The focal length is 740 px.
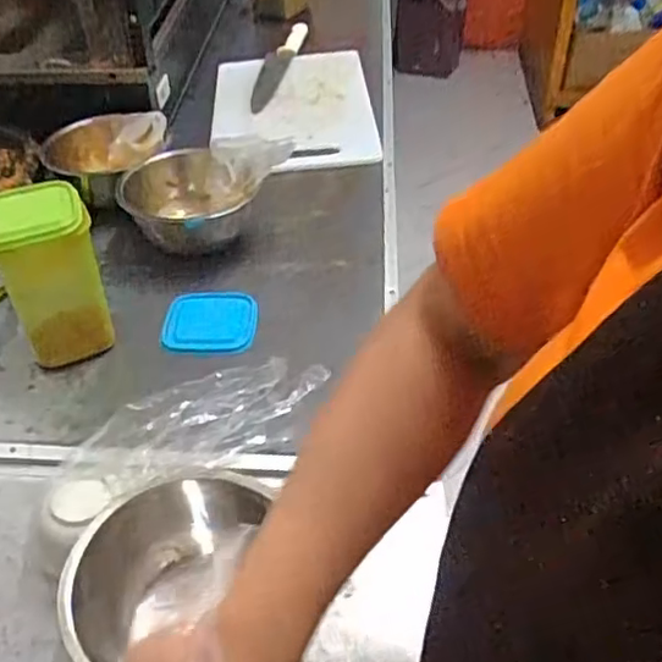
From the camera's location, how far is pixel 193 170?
906mm

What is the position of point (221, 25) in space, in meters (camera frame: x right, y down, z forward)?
(-0.199, -0.552, 1.354)

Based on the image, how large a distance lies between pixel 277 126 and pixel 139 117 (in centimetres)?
24.4

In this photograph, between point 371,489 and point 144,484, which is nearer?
point 371,489

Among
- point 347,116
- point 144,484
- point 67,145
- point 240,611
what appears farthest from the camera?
point 347,116

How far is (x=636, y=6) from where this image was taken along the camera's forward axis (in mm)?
2432

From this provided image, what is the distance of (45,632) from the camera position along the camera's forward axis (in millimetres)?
530

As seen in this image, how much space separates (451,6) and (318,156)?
6.292 feet

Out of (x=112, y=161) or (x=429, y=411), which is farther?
(x=112, y=161)

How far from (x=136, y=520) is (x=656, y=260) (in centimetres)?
41.4

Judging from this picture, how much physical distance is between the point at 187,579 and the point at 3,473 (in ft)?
0.709

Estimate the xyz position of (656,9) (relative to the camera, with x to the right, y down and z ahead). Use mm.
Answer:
(1030, -1019, 2463)

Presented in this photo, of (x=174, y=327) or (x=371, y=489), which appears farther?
(x=174, y=327)

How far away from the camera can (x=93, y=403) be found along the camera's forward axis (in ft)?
2.277

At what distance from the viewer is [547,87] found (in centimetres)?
246.5

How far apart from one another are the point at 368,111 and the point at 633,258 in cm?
99.2

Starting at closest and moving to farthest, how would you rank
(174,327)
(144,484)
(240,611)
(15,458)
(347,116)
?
(240,611) < (144,484) < (15,458) < (174,327) < (347,116)

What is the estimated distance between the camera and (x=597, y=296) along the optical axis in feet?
0.877

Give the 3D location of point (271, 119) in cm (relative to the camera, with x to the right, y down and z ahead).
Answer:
(-9.2, -32.5, 114.8)

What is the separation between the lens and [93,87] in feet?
3.409

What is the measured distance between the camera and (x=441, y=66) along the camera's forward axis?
280.5cm

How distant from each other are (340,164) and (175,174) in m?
0.249

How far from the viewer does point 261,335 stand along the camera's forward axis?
0.812m
